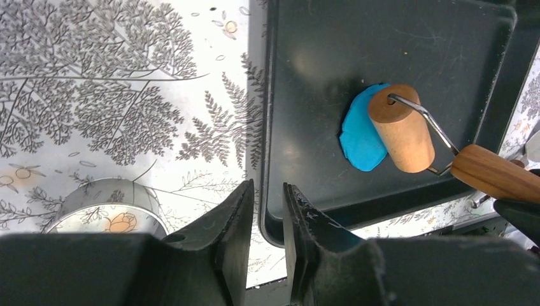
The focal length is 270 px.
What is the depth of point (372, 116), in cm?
23.1
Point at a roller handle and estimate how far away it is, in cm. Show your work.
Pixel: (490, 173)
Opposite edges: (490, 195), (507, 161)
Apparent size = √((507 − 490)² + (195 − 161)²) = 38 px
Physical size ≈ 2.6 cm
Depth = focal length × physical size ÷ apparent size = 270 × 2.6 ÷ 38 = 18.5 cm
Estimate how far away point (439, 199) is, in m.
0.345
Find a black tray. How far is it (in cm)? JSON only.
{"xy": [449, 47], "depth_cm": 28.3}
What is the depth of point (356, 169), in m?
0.287
